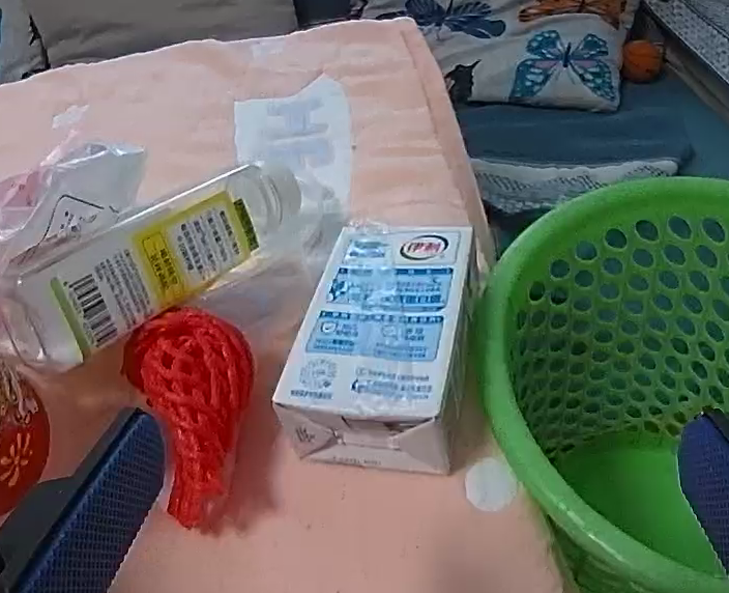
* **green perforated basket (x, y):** (728,292)
